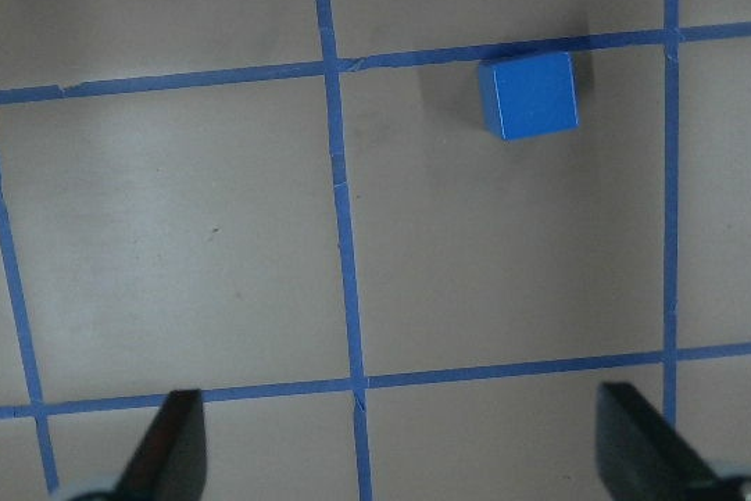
Determine the lateral and vertical displacement of the end effector required to align it with the blue block located at (529, 99) in the gripper frame.
[1] right: 10.1 cm and up: 7.3 cm
[2] left: 10.1 cm and down: 7.3 cm
[3] right: 10.1 cm and down: 7.3 cm
[4] left: 10.1 cm and up: 7.3 cm
[1]
Moving forward 50 cm along where it's aimed, does the hand stay short of the blue block located at (529, 99)?
[1] No
[2] Yes
[1]
